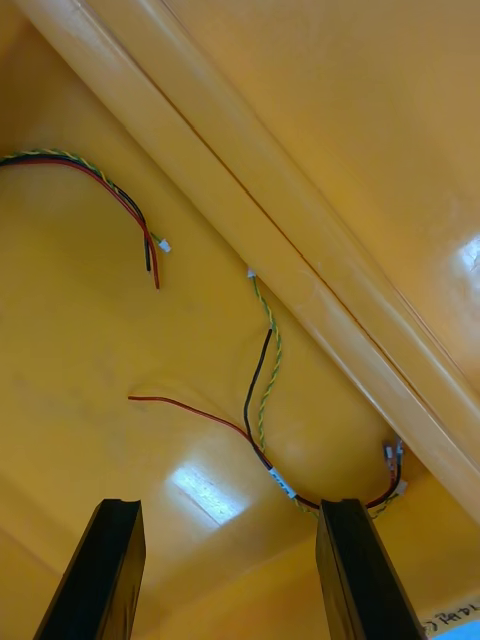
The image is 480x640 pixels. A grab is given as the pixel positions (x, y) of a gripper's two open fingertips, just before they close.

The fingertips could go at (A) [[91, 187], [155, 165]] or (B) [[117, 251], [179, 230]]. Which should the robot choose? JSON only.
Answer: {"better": "B", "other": "misses"}

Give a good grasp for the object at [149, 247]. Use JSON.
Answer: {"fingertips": [[121, 243], [171, 225]]}

